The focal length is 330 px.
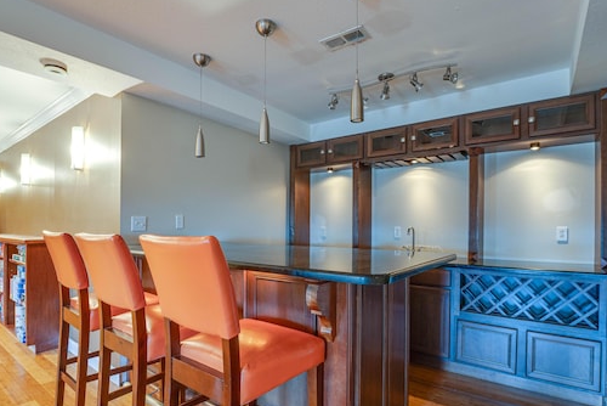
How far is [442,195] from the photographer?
3460 millimetres

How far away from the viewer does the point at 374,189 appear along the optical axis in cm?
387

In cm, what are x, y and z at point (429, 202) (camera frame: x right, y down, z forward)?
(131, 1, 354)

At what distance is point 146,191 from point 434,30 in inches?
93.0

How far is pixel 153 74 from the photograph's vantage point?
2430 mm

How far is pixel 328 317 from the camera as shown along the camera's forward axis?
51.4 inches

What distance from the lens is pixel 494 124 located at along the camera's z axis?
9.60 feet

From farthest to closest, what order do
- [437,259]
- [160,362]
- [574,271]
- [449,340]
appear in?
[449,340], [574,271], [160,362], [437,259]

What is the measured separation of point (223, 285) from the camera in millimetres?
988

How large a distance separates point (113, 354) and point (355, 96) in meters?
2.52

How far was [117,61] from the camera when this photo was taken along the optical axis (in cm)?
222

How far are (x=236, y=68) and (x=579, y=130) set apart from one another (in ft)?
8.64

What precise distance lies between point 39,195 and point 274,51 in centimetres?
338

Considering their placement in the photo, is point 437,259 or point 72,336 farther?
point 72,336

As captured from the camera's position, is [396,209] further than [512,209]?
Yes

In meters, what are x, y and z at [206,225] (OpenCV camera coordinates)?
(-0.94, 0.22, 3.13)

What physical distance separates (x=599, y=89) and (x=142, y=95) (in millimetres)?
3403

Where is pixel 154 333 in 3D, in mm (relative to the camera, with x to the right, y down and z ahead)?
(-672, 591, 1420)

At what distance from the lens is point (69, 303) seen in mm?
1900

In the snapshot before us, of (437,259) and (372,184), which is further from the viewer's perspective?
(372,184)

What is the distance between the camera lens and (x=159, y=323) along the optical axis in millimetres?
1460

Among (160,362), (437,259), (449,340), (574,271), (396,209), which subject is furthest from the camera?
(396,209)

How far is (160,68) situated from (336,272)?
2196 millimetres
